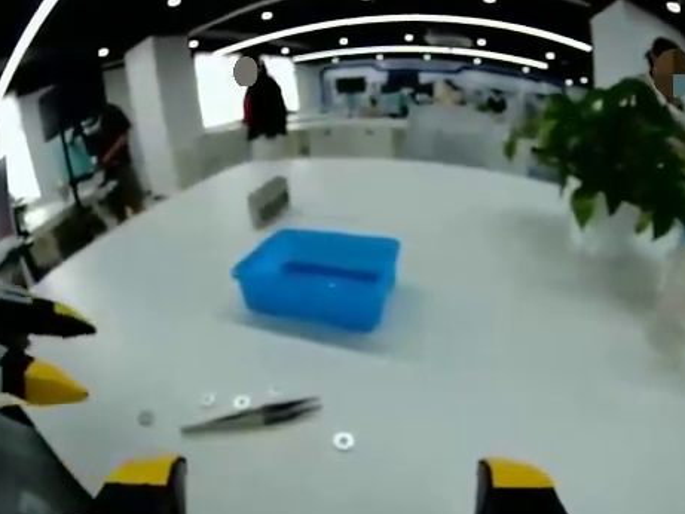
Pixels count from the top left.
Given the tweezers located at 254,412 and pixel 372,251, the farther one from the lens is pixel 372,251.
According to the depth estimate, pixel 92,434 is 19.8 cm from the camera.
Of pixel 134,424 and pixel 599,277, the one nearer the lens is pixel 134,424.
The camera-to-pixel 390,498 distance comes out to 16.6 cm.
